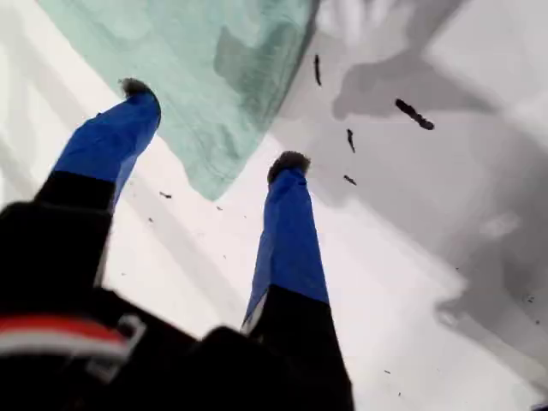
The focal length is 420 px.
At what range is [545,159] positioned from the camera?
0.436ft

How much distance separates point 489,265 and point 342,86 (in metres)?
0.089

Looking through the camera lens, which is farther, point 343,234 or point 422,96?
point 343,234

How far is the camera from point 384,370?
225mm

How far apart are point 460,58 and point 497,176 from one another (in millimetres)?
42

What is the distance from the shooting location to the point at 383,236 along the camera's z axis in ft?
0.609

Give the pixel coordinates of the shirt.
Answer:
[205, 77]

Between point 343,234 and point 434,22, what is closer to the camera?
point 434,22

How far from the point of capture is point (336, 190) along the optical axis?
0.623 ft

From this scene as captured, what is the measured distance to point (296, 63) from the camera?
0.173 meters

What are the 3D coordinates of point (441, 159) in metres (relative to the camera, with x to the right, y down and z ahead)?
(0.062, -0.017, 0.154)

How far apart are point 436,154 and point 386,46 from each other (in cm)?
4.2

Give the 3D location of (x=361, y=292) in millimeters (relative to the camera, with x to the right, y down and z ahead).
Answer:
(45, 43, 210)

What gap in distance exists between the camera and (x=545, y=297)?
6.07 inches

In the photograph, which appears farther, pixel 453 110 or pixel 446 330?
pixel 446 330

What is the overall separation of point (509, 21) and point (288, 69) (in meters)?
0.082

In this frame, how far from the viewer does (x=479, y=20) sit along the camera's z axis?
0.417 ft

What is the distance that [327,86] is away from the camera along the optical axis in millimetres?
168
